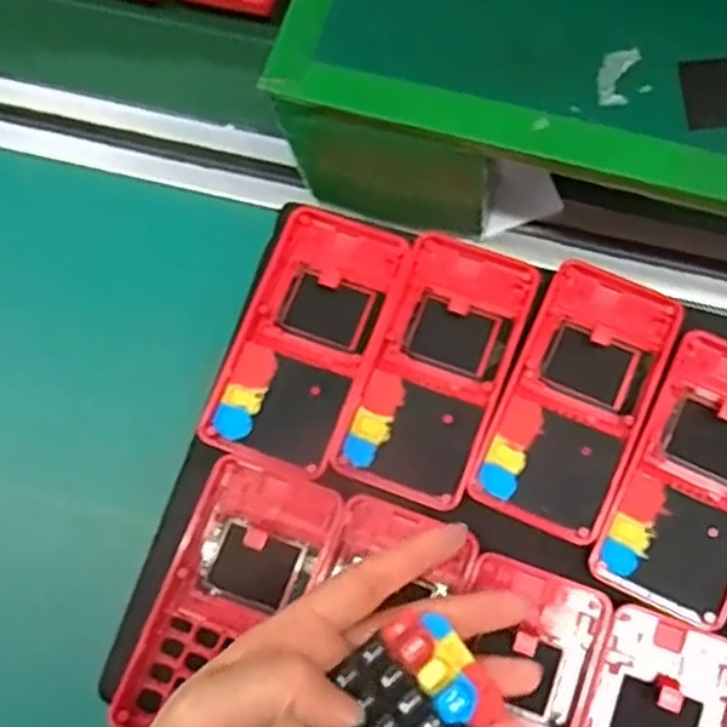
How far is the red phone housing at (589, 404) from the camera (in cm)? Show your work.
Opposite edges: (625, 279), (526, 524)
True span ≈ 12.1 cm
Span in pixels = √((625 − 526)² + (524 − 279)²) = 264 px
Focal length ≈ 820 px
Depth = focal length × true span / span in pixels = 820 × 12.1 / 264 = 37.6 cm
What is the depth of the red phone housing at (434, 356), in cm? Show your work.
Opposite edges: (486, 249), (390, 494)
True span ≈ 12.3 cm
Span in pixels = √((486 − 390)² + (494 − 249)²) = 263 px
Depth = focal length × true span / span in pixels = 820 × 12.3 / 263 = 38.3 cm
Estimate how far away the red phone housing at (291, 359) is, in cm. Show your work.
Opposite edges: (358, 221), (260, 463)
True span ≈ 12.4 cm
Span in pixels = √((358 − 260)² + (463 − 221)²) = 261 px
Depth = focal length × true span / span in pixels = 820 × 12.4 / 261 = 39.0 cm
